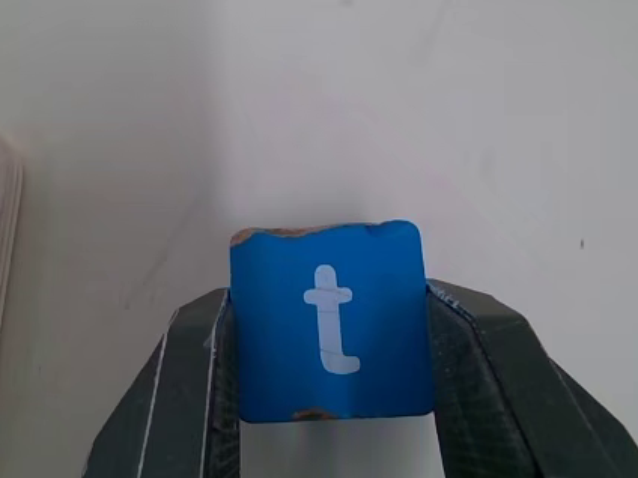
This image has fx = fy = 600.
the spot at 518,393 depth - 6.7 cm.
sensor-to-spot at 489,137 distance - 13.1 cm.
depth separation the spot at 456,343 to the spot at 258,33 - 5.2 cm.
